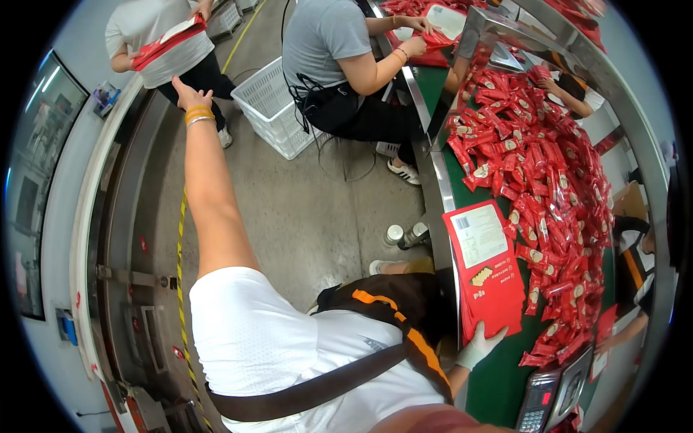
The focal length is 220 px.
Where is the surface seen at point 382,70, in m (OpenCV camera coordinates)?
(0.111, -0.435, 0.550)

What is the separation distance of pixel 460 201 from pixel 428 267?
303 mm

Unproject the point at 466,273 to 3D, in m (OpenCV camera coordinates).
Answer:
(0.314, 0.148, 0.503)

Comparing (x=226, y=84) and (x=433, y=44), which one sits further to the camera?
(x=226, y=84)

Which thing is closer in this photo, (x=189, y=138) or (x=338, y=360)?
(x=338, y=360)

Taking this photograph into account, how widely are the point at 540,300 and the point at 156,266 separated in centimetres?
210.6

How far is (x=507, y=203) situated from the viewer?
0.564m

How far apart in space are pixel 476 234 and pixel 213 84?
1.503 m

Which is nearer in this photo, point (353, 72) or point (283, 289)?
point (353, 72)

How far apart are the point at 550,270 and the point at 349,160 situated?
1201 mm

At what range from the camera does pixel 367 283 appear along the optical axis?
53.7 centimetres

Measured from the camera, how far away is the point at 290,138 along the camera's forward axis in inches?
47.44

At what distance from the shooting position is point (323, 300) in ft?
1.682

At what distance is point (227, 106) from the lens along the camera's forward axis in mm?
1559

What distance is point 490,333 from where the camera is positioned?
1.397ft

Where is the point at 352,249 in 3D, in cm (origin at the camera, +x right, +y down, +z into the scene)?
(3.9, 17.8, 119.1)

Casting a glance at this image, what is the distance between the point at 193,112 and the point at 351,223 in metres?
0.997

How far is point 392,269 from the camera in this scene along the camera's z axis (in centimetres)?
96.4

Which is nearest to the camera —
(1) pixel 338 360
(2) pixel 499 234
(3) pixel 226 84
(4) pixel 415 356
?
(1) pixel 338 360

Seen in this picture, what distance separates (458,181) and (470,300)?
33.4 cm

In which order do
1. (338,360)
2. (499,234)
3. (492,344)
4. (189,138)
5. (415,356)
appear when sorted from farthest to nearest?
(499,234)
(492,344)
(189,138)
(415,356)
(338,360)

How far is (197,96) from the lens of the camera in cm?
32.6

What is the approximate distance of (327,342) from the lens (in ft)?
0.617
